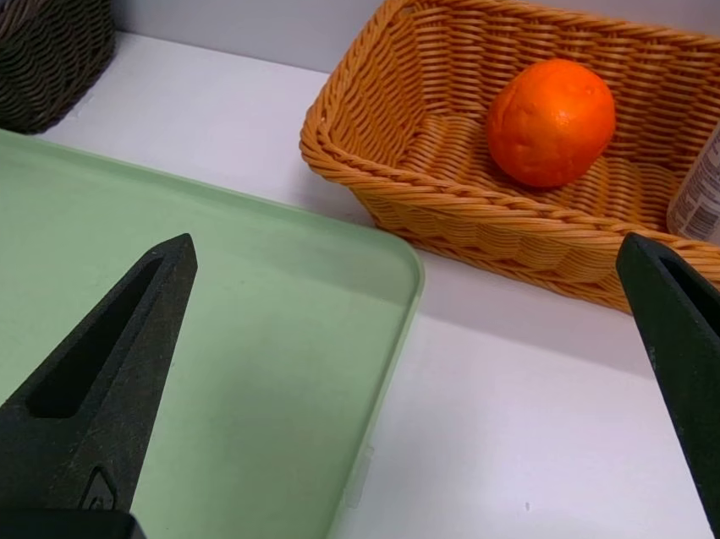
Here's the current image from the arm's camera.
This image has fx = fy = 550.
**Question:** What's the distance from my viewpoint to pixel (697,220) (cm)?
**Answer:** About 31.3 cm.

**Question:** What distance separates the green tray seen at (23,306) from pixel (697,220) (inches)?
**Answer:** Best guess: 15.5 in.

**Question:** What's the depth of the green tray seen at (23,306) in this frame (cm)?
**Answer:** 32.1 cm or so.

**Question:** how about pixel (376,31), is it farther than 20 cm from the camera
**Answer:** Yes

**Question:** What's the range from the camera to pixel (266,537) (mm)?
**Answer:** 245 mm.

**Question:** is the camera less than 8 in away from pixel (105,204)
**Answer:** No

